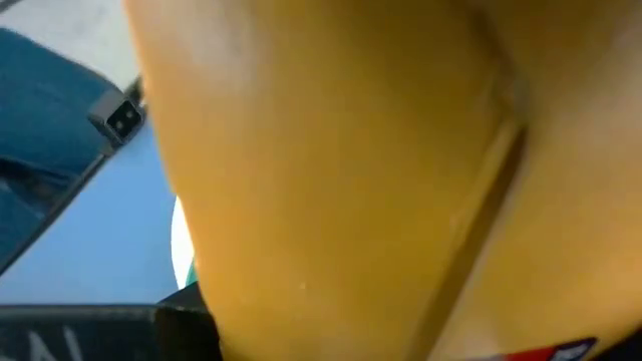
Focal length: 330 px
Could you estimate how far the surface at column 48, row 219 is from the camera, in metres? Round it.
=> Approximately 0.38 metres.
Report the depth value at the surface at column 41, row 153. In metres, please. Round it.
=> Roughly 0.58 metres.
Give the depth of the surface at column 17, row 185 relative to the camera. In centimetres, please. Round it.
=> It's about 59 centimetres away.
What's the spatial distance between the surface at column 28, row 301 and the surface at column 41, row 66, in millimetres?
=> ~488 millimetres
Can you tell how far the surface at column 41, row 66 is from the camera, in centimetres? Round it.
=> Close to 60 centimetres.
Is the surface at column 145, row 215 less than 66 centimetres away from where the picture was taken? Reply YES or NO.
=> YES
